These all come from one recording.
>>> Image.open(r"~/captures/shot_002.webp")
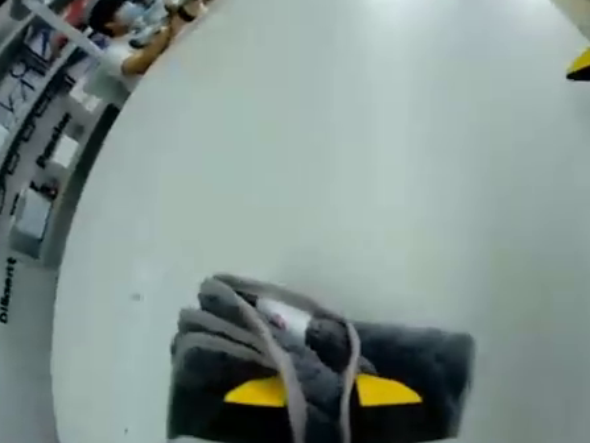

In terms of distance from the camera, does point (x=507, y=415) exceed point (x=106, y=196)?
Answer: No.
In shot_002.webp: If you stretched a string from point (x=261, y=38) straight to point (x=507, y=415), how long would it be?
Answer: 612 millimeters.
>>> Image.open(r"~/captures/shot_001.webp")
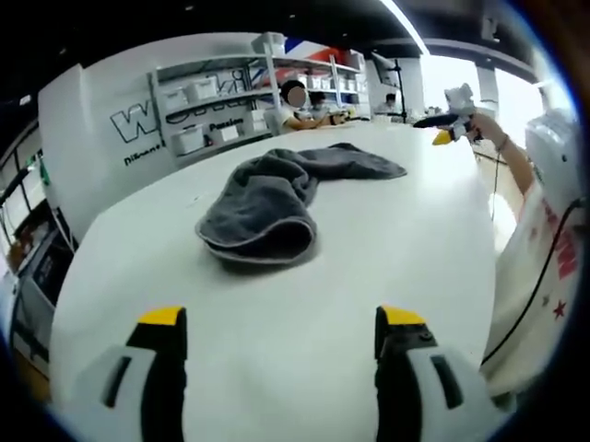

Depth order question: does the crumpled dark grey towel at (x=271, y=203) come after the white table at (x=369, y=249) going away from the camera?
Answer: Yes.
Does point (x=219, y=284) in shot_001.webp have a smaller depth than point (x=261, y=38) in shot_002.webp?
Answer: Yes.
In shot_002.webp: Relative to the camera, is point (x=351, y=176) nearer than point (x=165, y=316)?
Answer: Yes.
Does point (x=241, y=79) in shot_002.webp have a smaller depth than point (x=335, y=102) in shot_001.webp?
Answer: Yes.
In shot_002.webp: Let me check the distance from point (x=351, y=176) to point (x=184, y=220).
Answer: 204 millimeters.
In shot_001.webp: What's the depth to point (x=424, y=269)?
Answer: 183 millimeters.
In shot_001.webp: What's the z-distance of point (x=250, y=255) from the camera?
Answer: 231 millimeters.
